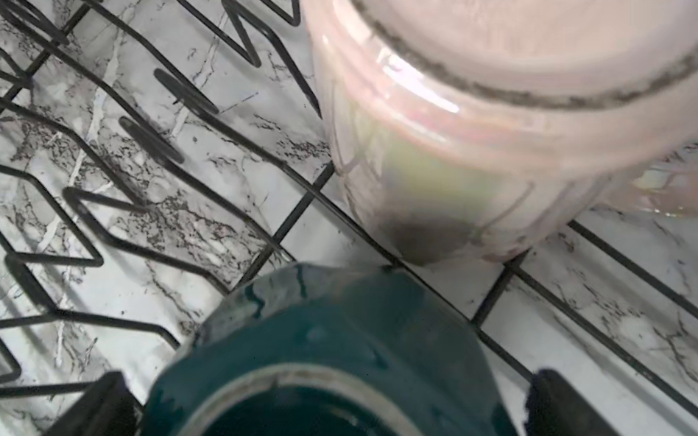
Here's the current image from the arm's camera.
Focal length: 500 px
[request] Please tell me the depth of the tall pale pink mug at (518, 3) as seen from the camera. (in metres) Number only.
[reply] 0.078
[request] What depth would a depth sensor at the camera report for point (585, 375) in metres? Number only.
[reply] 0.203
[request] For the log: distance between the tall pale pink mug at (518, 3) and point (71, 266) in metres? Number only.
[reply] 0.234
[request] Relative to the camera, is point (160, 108) farther off than point (660, 263)? Yes or no?
[reply] Yes
